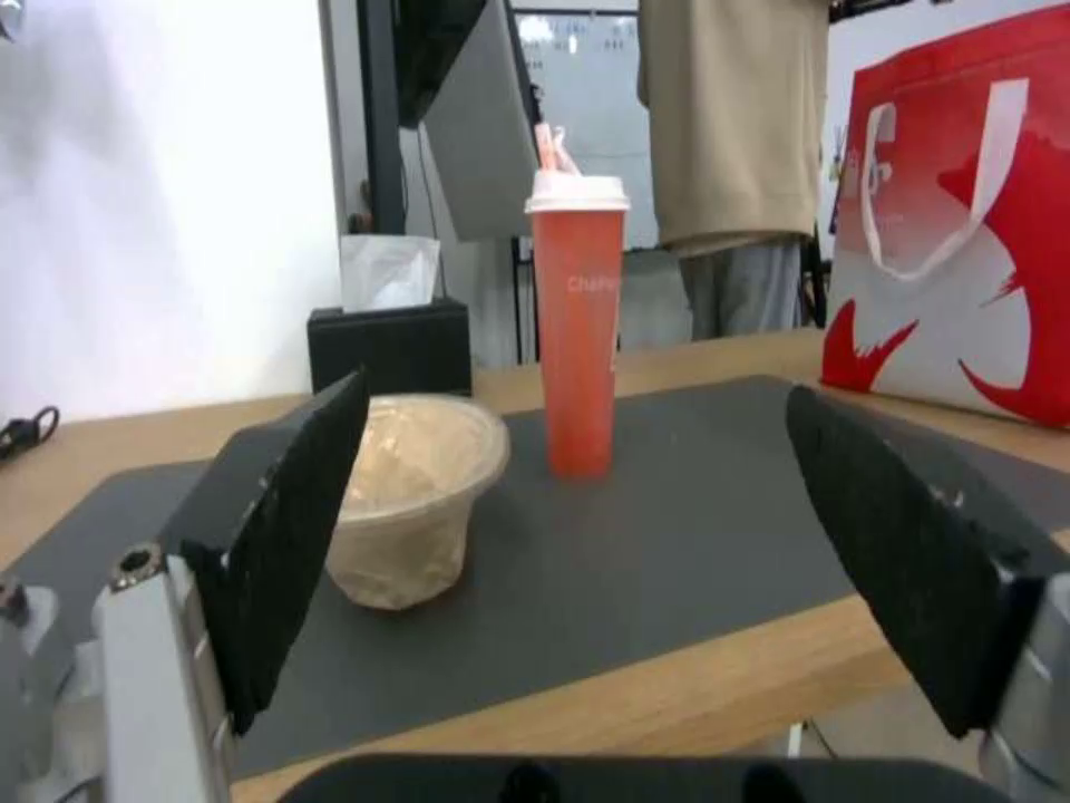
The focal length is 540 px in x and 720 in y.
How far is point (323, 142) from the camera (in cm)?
74.8
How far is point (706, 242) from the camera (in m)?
1.233
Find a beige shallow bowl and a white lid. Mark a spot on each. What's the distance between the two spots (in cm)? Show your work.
Beige shallow bowl: pixel (433, 450), depth ≈ 40.8 cm
White lid: pixel (558, 191), depth ≈ 41.7 cm
Gap in the image plane ≈ 17.7 cm
Depth gap = 41.7 - 40.8 = 0.9 cm
Total distance = √(gap in the image plane² + depth gap²) = √(17.7² + 0.9²) = 17.7 cm
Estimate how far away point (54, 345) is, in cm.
69.5
